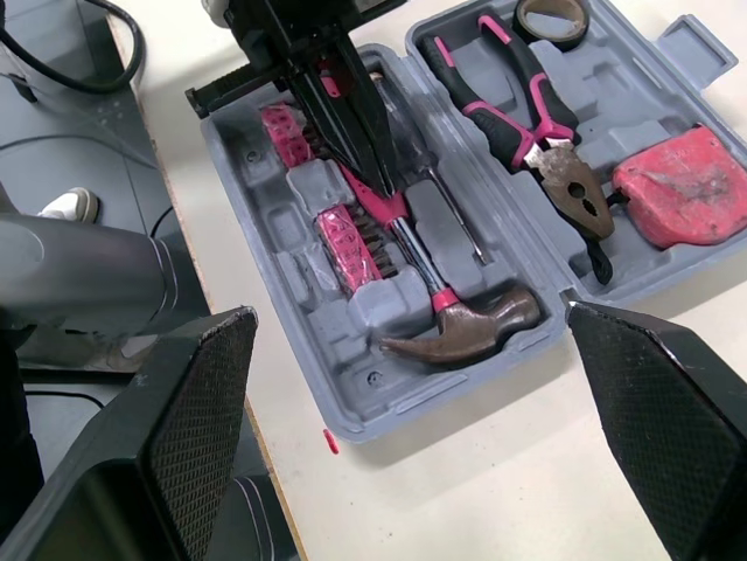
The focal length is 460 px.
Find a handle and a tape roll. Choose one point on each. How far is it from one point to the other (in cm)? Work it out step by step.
Handle: at (509, 140), depth ≈ 24.3 cm
Tape roll: at (572, 35), depth ≈ 26.9 cm
Gap across the image ≈ 8.5 cm
Depth gap = 26.9 - 24.3 = 2.6 cm
Straight-line distance = √(gap across the image² + depth gap²) = √(8.5² + 2.6²) = 8.9 cm
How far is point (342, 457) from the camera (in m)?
0.21
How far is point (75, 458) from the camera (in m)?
0.06
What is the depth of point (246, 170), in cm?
26.4
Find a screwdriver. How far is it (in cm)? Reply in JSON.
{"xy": [411, 145], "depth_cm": 25.4}
